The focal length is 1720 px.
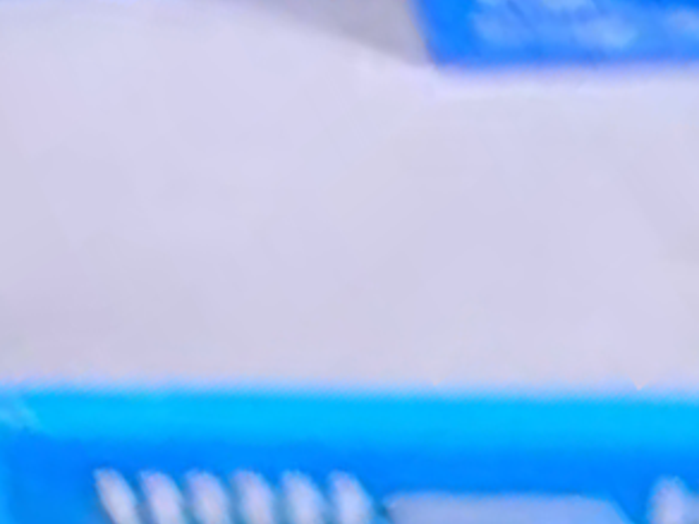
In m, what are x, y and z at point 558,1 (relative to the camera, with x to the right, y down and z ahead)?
(0.344, -0.428, 2.833)

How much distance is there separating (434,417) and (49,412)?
14.5cm

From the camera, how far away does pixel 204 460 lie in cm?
67.1

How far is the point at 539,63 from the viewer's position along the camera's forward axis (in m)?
2.92

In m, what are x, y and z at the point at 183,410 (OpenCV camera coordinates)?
(-0.062, 0.055, 0.643)

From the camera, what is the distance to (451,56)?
9.642 ft

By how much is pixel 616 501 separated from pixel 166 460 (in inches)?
7.13

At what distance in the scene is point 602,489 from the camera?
2.248 feet

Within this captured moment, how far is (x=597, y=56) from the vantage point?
9.602 feet

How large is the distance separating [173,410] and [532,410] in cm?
13.7

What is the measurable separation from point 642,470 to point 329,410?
0.13 metres

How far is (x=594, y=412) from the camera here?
0.66 metres

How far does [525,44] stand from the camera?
2935 mm

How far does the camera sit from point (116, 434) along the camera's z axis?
25.48 inches

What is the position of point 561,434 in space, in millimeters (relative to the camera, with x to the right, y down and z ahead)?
(82, 67, 661)

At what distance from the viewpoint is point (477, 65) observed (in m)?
2.97
